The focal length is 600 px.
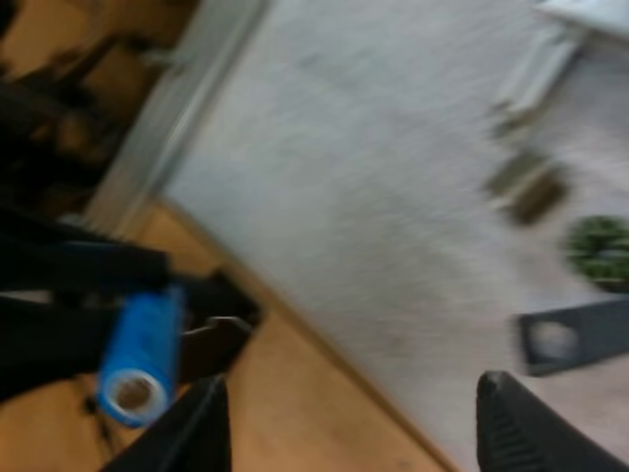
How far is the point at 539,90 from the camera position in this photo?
39.9 centimetres

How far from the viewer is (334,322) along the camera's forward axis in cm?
47.6

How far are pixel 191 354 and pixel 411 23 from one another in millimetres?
328

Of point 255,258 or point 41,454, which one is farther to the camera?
point 41,454

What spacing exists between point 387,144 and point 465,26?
108 mm

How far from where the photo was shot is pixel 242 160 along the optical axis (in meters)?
0.577

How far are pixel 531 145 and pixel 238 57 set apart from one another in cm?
32.5

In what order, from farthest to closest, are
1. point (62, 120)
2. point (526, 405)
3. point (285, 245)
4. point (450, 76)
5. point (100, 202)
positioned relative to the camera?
point (62, 120) → point (100, 202) → point (285, 245) → point (450, 76) → point (526, 405)

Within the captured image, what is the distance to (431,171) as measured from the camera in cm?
45.6

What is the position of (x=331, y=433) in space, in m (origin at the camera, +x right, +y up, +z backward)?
(0.008, -0.142, -0.454)

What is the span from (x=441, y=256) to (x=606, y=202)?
0.113 meters

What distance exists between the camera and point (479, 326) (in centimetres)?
40.7

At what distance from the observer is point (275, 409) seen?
49.0cm

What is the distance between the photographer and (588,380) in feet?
1.186

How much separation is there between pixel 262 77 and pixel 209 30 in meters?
0.092

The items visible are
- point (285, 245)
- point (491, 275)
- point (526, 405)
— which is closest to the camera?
point (526, 405)

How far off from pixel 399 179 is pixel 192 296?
0.190m

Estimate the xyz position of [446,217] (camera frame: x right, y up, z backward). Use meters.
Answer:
(0.092, 0.020, -0.440)

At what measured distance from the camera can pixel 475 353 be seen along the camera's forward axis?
40.4 centimetres

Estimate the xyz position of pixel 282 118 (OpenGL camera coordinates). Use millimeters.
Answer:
(-36, 119, -559)

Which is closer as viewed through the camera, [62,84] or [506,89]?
[506,89]

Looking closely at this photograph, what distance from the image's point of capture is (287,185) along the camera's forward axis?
21.15 inches

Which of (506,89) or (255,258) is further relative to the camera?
(255,258)
